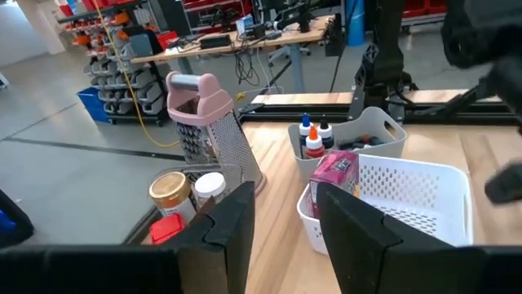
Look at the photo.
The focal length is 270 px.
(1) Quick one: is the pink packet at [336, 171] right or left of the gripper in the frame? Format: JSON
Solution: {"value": "right"}
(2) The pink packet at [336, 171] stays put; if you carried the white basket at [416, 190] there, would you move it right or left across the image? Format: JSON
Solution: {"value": "left"}
